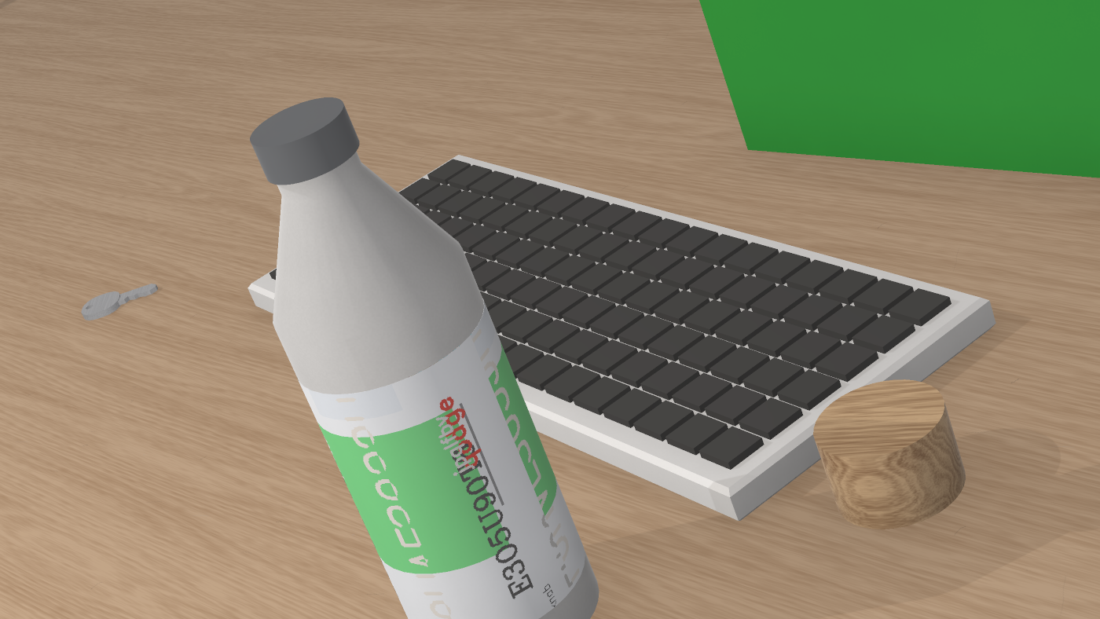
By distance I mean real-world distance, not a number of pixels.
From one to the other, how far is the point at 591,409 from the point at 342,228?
186mm

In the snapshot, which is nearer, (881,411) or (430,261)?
(430,261)

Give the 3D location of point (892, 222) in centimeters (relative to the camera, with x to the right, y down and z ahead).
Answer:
(14.0, -3.6, 86.1)

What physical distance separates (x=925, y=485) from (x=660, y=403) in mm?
125

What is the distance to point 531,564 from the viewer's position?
0.67m

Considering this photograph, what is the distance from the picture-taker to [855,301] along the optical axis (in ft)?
2.56

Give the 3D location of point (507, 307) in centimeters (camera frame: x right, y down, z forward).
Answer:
(-1.8, -0.1, 87.2)

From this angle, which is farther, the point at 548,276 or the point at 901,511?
the point at 548,276

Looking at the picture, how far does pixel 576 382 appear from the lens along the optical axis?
0.80m

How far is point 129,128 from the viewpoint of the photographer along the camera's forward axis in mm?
1294

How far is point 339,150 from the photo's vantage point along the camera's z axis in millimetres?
619

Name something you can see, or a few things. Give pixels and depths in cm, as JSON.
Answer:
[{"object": "key", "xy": [113, 302], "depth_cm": 105.5}, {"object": "cylinder", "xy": [889, 454], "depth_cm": 66.7}]

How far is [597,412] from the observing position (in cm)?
77.8

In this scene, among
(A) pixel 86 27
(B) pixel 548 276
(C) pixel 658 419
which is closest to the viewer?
(C) pixel 658 419

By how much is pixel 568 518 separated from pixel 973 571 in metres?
0.13

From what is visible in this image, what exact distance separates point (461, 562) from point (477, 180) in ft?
1.20

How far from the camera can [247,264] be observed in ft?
3.44

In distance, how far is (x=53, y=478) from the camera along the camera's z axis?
0.92 meters
